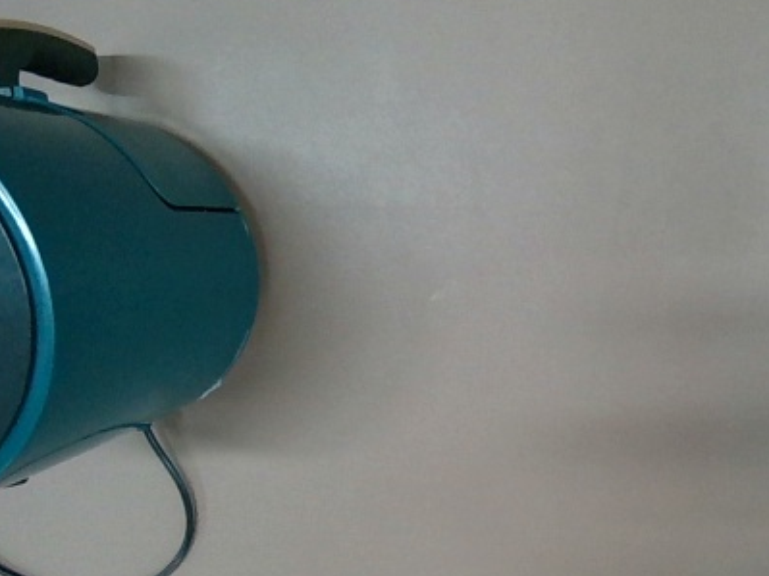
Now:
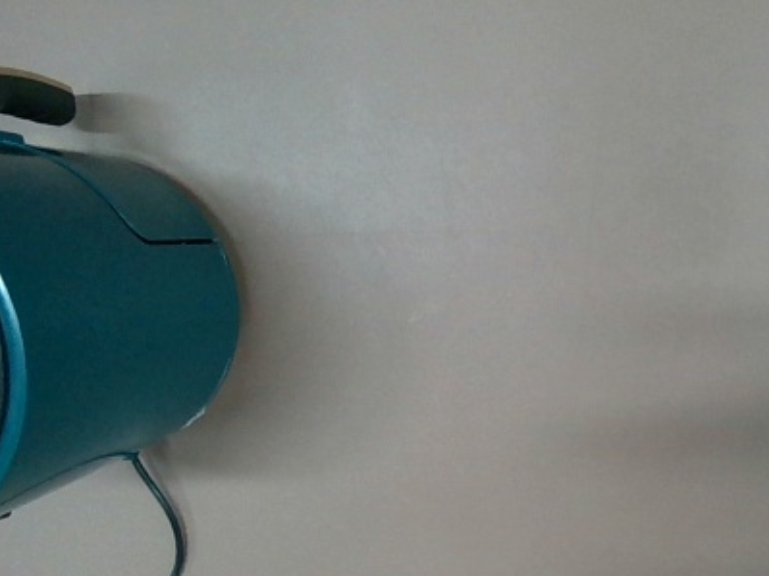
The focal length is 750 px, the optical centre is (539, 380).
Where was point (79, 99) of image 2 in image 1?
[102, 60]
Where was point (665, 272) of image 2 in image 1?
[692, 258]
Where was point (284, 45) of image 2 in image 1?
[313, 12]
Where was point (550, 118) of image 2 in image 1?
[582, 97]
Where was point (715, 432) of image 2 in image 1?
[736, 421]
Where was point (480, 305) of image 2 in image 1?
[504, 285]
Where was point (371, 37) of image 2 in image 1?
[402, 7]
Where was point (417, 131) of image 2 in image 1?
[446, 106]
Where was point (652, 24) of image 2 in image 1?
[689, 4]
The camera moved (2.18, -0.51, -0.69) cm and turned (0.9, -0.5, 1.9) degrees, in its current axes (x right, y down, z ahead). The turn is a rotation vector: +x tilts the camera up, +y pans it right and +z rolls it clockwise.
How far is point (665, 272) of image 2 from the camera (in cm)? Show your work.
Match in image 1: (692, 258)
Lens distortion: small
Corrected for the turn = (692, 258) rotated by (-0.9, 0.5, -1.9) degrees = (695, 265)
Shift in x = 695 − 665 = 30 px
Pixels from centre = 695 − 539 = 156 px
Depth = (focal length × move right − pixels from centre × move ahead) / shift = (750 × 2.18 − 156 × (-0.69)) / 30 = (1635 − (-107.64)) / 30 = 1742.64 / 30 = 58.1 cm
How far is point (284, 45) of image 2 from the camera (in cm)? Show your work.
Match in image 1: (313, 12)
Lens distortion: small
Corrected for the turn = (313, 12) rotated by (-0.9, 0.5, -1.9) degrees = (310, 35)
Shift in x = 310 − 284 = 26 px
Pixels from centre = 310 − 539 = -229 px
Depth = (focal length × move right − pixels from centre × move ahead) / shift = (750 × 2.18 − (-229) × (-0.69)) / 26 = (1635 − 158.01) / 26 = 1476.99 / 26 = 56.8 cm
